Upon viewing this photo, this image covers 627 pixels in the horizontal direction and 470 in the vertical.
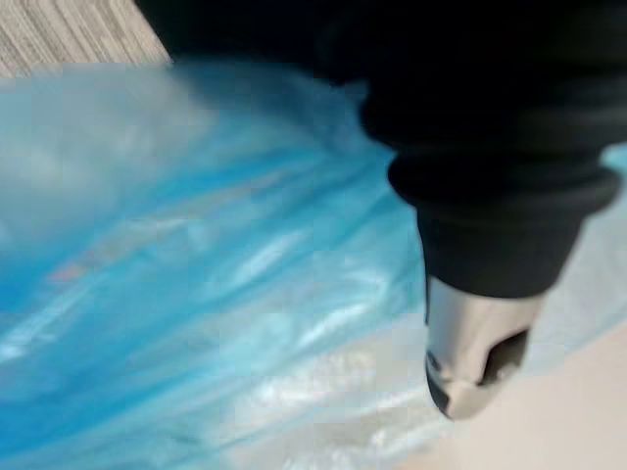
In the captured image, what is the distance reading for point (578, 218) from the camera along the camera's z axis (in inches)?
2.45

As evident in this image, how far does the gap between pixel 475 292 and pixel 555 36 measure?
0.057 metres

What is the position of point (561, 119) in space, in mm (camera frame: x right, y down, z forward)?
(40, -21, 51)

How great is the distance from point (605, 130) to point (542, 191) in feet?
0.044

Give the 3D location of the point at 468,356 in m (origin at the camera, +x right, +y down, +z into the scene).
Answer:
(0.044, 0.035, 0.091)

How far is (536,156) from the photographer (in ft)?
0.183

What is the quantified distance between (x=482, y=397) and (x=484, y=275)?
5.0cm

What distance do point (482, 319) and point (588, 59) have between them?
0.062 metres

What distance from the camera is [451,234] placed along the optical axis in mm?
75

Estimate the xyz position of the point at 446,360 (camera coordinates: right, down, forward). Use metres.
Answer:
(0.040, 0.038, 0.096)

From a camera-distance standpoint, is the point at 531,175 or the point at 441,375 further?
the point at 441,375

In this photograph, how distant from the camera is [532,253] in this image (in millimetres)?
70

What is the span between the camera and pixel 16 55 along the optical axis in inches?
25.87

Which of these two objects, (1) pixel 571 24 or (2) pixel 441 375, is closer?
(1) pixel 571 24

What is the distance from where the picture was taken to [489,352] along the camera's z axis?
8.9 centimetres

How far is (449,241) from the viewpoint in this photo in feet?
0.253

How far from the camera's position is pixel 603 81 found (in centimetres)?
4.7

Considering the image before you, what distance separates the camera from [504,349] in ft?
0.289
